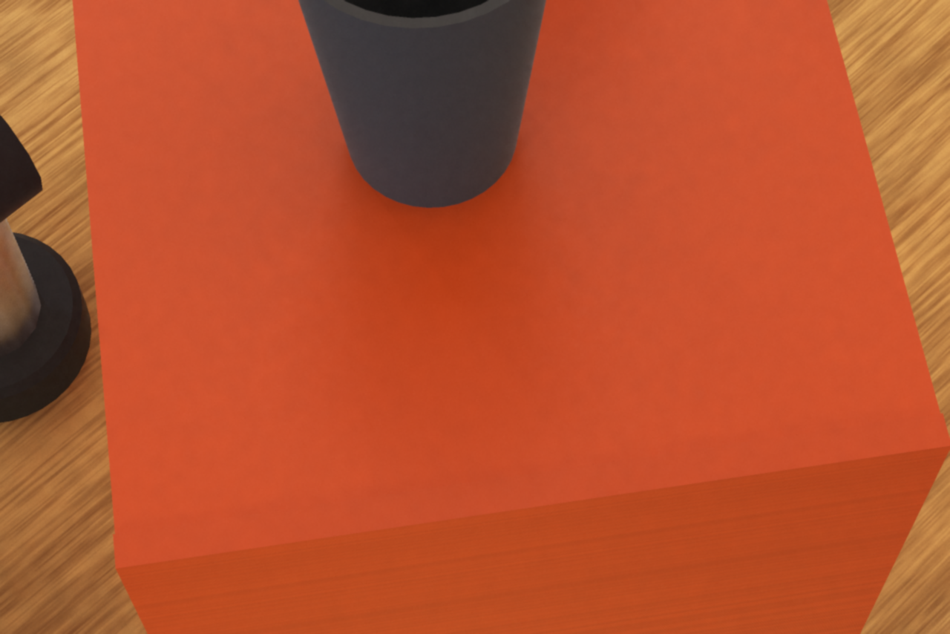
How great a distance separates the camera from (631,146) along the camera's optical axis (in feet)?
2.04

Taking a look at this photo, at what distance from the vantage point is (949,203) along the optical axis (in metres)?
1.13

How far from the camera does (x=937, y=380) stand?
1.09m

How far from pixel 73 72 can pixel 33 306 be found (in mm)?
178

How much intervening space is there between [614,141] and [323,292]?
0.10m

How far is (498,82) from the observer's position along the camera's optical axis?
0.55m

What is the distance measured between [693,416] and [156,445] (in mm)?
149

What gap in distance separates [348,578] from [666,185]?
147 millimetres

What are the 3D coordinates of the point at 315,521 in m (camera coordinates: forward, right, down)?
(0.570, -0.043, 0.056)

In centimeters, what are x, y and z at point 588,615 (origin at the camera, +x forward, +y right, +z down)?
(66.3, 3.6, 9.4)

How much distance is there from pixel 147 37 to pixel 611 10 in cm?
14.3

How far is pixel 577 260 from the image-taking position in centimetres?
60.5

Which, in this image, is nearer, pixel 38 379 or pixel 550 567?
pixel 550 567

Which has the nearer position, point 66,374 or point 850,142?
point 850,142

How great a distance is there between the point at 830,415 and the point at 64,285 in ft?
1.92

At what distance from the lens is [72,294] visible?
3.529 ft

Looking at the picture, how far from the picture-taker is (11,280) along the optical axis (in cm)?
101.8

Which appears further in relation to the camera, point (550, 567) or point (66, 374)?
point (66, 374)

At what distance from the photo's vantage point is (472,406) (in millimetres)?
585

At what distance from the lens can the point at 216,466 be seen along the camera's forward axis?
0.58 m

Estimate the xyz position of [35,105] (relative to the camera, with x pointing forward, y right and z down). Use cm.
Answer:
(116.8, -24.5, -11.8)
